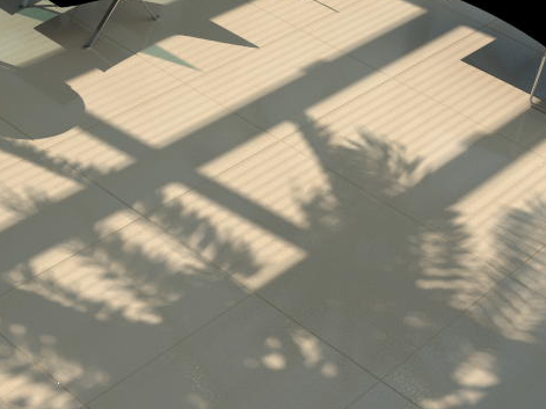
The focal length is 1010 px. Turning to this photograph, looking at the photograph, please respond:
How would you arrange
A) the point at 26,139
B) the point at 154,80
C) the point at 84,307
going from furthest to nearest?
the point at 154,80, the point at 26,139, the point at 84,307

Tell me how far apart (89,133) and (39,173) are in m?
0.49

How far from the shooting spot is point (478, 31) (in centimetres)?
765

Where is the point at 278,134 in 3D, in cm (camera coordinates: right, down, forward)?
(3, -41, 632)

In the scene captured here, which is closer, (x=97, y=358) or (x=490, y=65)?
(x=97, y=358)

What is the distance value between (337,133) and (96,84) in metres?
1.55

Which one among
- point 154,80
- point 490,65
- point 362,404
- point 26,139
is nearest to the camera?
point 362,404

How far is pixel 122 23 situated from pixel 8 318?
9.73 ft

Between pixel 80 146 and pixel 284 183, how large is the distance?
1.21m

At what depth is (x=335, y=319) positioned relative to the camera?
5071 mm

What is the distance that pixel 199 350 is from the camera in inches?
189

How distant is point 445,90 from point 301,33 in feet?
3.66

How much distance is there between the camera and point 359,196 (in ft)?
19.4

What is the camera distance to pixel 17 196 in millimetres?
5569

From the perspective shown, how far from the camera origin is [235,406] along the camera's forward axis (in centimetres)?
453

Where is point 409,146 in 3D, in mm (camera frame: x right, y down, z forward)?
(834, -340, 6382)

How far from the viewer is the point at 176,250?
5.35 m

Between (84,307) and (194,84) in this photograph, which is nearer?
(84,307)

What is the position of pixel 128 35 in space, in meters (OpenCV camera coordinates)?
(-0.98, -1.12, 7.07)

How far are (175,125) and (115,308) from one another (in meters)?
1.66

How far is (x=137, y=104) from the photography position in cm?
642

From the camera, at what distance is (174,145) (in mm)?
6114

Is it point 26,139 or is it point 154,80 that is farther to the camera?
point 154,80
